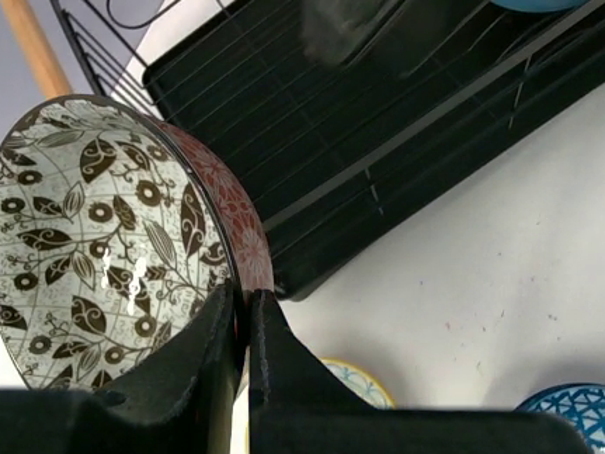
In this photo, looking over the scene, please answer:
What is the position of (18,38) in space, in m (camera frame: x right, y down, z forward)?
(-0.195, -0.130, 0.366)

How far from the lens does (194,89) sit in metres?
0.553

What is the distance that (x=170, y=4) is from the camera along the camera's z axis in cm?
59.5

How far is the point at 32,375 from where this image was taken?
18.9 cm

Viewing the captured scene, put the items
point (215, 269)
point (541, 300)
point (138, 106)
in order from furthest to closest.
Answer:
1. point (138, 106)
2. point (541, 300)
3. point (215, 269)

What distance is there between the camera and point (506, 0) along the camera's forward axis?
17.44 inches

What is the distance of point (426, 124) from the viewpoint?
1.070 feet

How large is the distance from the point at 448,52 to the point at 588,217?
7.15 inches

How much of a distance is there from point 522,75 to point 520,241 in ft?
0.447

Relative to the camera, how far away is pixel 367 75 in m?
0.512

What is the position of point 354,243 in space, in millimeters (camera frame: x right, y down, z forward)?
(43, 14, 463)

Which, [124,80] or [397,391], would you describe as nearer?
[397,391]

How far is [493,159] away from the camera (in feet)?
1.598

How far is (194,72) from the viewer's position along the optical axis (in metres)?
0.559

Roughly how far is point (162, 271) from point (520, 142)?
1.267 feet

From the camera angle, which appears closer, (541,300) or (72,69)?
(541,300)

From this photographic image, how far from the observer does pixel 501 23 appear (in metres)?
0.472

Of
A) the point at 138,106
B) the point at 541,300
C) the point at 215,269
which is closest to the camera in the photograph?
the point at 215,269

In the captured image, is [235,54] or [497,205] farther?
[235,54]

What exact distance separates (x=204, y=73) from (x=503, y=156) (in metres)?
0.299

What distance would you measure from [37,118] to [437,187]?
1.154 feet

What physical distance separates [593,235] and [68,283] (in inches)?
15.92

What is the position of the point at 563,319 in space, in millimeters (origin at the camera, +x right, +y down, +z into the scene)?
(202, 72, 436)
